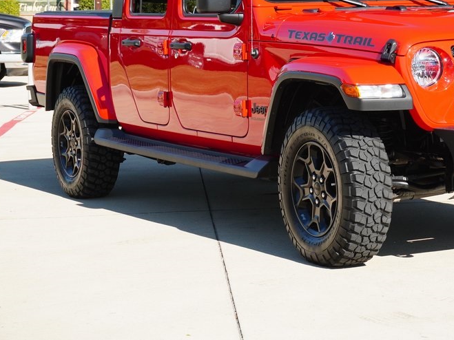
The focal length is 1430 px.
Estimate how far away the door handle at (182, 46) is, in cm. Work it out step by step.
Edge pixels: (170, 46), (191, 46)
Actual span ≈ 13.2 cm
Apparent span = 191 - 170 = 21 px
Depth = focal length * actual span / apparent span = 1430 * 13.2 / 21 = 898.9 cm
